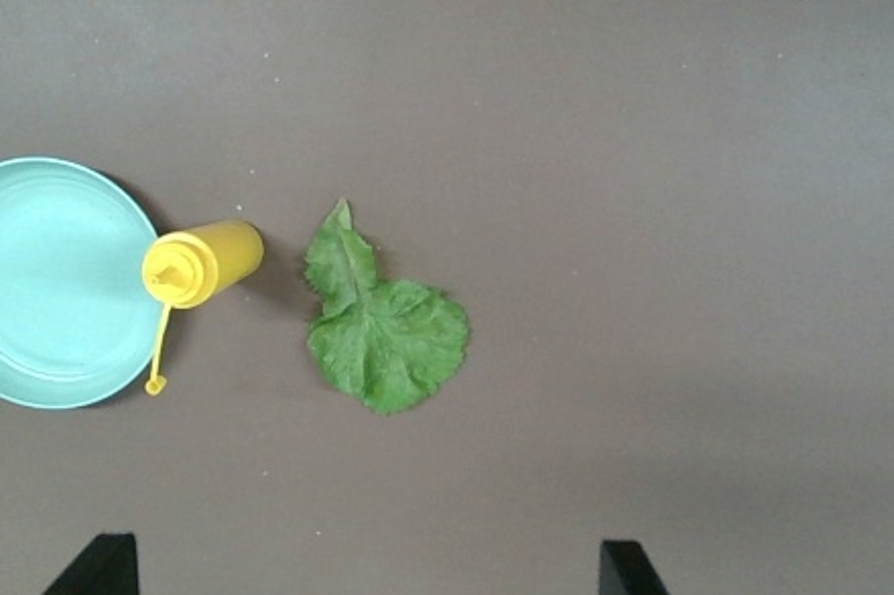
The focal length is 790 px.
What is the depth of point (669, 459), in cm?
63.9
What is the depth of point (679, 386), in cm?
63.1
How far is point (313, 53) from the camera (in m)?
0.604
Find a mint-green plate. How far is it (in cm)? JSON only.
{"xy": [37, 303], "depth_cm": 63.0}
